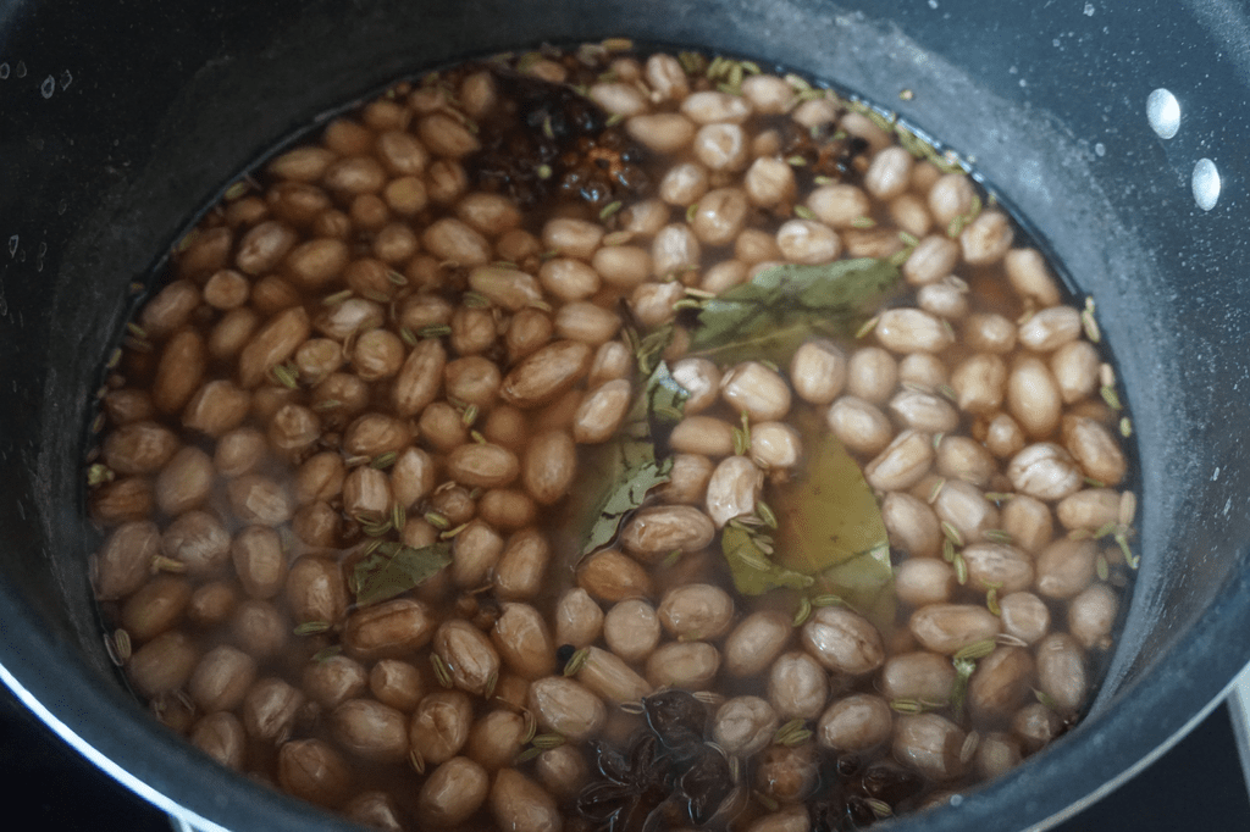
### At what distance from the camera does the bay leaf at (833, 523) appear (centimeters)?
29.0 centimeters

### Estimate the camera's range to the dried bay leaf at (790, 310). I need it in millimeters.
315 millimeters

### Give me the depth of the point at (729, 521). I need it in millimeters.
288 millimeters

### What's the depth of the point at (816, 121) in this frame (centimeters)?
34.2 centimeters

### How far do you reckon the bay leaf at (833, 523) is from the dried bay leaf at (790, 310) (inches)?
2.0 inches

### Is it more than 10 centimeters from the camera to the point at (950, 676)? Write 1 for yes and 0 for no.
1

